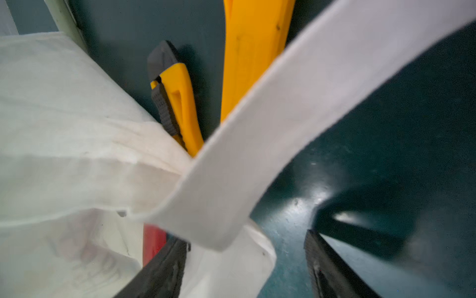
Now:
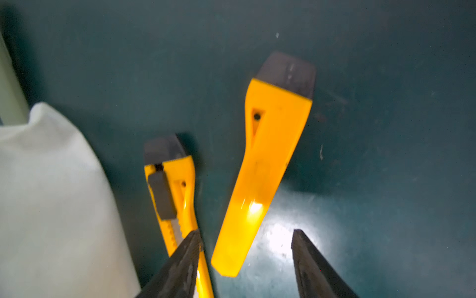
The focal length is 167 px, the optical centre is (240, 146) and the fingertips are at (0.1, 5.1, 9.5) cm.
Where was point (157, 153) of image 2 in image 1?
[154, 65]
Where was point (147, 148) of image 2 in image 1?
[148, 63]
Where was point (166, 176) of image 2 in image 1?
[165, 89]
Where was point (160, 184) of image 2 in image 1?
[159, 97]
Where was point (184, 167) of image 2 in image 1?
[176, 76]
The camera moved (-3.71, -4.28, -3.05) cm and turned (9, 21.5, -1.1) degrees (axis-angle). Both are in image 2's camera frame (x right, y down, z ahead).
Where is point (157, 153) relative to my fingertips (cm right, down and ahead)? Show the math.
In image 1: (154, 65)
Lens distortion: small
Without the rotation = (154, 65) rotated by (-9, -21.5, 1.1) degrees = (64, 73)
Disparity in x = 64 - 157 = -93 px
Pixels from centre = 64 - 240 = -176 px
Depth = (focal length × move right - pixels from centre × move ahead) / disparity = (167 × (-3.71) - (-176) × (-3.05)) / (-93) = (-619.57 - 536.8) / (-93) = -1156.37 / (-93) = 12.4 cm
Right of the camera = (x - centre x) × depth / focal length = (157 - 240) × 12.4 / 167 = -6.2 cm
Down from the camera = (y - centre y) × depth / focal length = (153 - 146) × 12.4 / 167 = 0.5 cm
From the fingertips = (right, down, depth) - fingertips = (-6.2, 0.5, 12.4) - (0.1, 5.1, 9.5) = (-6.3, -4.6, 2.9) cm
Between the fingers? no
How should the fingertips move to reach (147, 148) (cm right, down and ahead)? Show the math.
In image 1: (148, 63)
Lens distortion: small
Without the rotation = (148, 63) rotated by (-9, -21.5, 1.1) degrees = (54, 69)
Disparity in x = 54 - 147 = -93 px
Pixels from centre = 54 - 240 = -186 px
Depth = (focal length × move right - pixels from centre × move ahead) / disparity = (167 × (-3.71) - (-186) × (-3.05)) / (-93) = (-619.57 - 567.3) / (-93) = -1186.87 / (-93) = 12.8 cm
Right of the camera = (x - centre x) × depth / focal length = (147 - 240) × 12.8 / 167 = -7.1 cm
Down from the camera = (y - centre y) × depth / focal length = (148 - 146) × 12.8 / 167 = 0.2 cm
From the fingertips = (right, down, depth) - fingertips = (-7.1, 0.2, 12.8) - (0.1, 5.1, 9.5) = (-7.2, -4.9, 3.3) cm
Between the fingers? no
